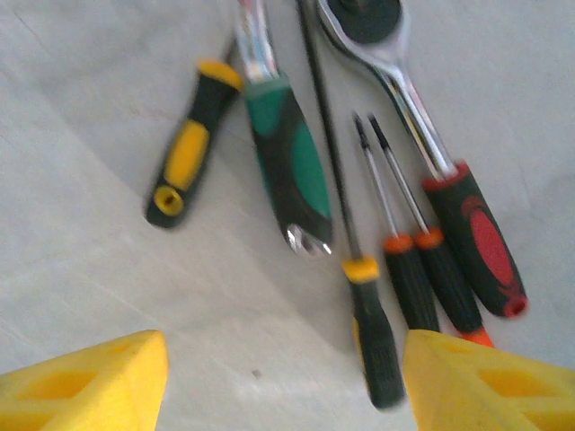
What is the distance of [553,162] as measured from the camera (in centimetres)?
14.6

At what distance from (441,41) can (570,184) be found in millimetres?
83

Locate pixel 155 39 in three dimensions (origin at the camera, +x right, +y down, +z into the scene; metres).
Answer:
(-0.046, -0.064, 0.126)

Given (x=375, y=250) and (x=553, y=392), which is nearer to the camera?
(x=553, y=392)

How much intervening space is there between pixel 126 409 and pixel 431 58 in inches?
5.89

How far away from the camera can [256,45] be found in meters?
0.121

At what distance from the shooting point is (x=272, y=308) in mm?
143

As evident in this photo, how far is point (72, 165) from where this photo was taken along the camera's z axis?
0.129 meters

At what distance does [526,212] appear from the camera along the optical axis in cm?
14.8

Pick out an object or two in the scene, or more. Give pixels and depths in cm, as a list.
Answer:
- long thin screwdriver (373,341): 13.3 cm

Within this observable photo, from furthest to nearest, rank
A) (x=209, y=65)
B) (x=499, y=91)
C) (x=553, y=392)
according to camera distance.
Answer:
(x=499, y=91), (x=209, y=65), (x=553, y=392)

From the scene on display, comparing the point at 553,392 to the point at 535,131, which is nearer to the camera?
the point at 553,392

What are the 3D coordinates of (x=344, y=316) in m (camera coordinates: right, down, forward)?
(0.026, 0.042, 0.147)

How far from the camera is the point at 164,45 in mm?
127

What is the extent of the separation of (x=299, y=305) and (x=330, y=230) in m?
0.039

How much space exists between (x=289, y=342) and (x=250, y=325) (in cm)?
1.8

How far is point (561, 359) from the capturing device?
0.159m

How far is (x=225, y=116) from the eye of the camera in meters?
0.132
